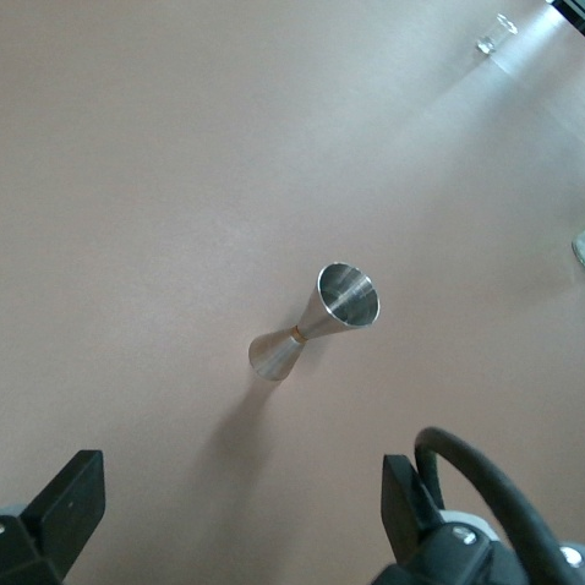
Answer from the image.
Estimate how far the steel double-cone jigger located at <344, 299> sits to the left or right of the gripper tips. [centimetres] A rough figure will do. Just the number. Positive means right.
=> 6
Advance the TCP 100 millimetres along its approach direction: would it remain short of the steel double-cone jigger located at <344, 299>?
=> yes
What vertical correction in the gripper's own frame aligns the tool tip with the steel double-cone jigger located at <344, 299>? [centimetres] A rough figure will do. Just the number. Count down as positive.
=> -5
